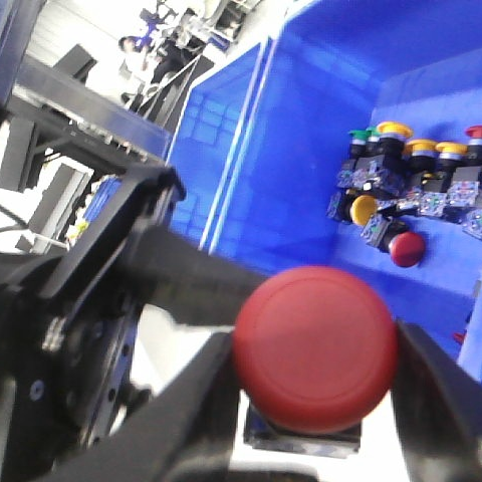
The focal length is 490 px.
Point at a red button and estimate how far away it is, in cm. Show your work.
Pixel: (314, 335)
Opposite edges: (315, 267), (315, 433)
Size in pixels = 433 - 267 = 166 px
Physical size ~ 3.7 cm
Distance from the camera = focal length * physical size / size in pixels = 490 * 3.7 / 166 = 10.9 cm
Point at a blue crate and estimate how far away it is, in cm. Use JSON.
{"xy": [347, 84], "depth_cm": 65.5}
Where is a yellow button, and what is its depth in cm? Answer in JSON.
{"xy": [364, 206], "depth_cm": 58.3}
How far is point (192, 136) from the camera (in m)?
1.001
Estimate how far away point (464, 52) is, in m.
0.542
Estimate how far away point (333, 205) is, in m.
0.636
